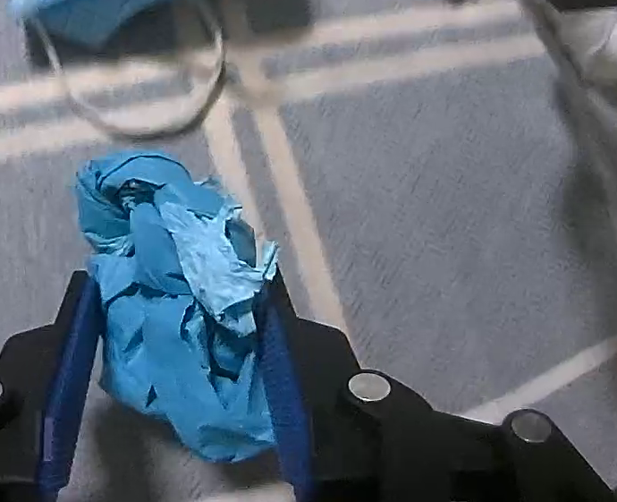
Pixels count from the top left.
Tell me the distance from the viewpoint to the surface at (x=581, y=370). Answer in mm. 172 millimetres
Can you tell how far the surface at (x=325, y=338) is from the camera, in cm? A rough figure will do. 10 centimetres
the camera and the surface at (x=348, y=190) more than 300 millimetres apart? no
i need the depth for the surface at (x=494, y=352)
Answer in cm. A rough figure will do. 16 centimetres
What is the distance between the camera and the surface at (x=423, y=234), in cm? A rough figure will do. 16 centimetres
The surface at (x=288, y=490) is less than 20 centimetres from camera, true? yes
